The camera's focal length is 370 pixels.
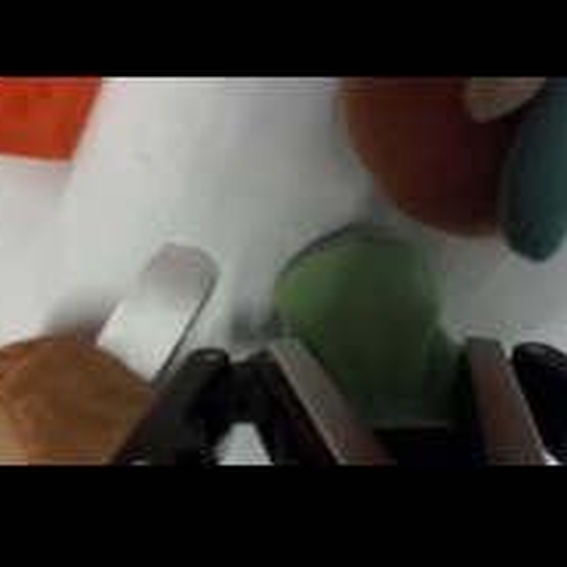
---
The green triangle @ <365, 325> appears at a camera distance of 120 millimeters.
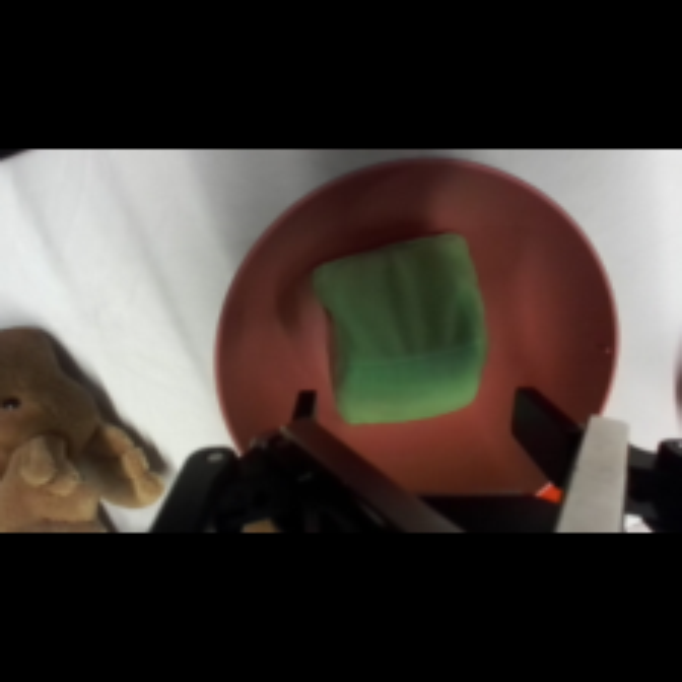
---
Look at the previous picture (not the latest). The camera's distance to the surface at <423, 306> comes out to 120 millimeters.
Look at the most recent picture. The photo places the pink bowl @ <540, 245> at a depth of 162 millimeters.
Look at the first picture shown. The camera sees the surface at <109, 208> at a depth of 152 millimeters.
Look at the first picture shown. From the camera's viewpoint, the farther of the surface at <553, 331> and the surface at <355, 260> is the surface at <553, 331>.
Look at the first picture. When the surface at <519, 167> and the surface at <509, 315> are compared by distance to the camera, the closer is the surface at <519, 167>.
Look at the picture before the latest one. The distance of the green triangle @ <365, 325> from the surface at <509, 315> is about 83 millimeters.
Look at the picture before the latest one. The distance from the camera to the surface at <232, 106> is 142 millimeters.
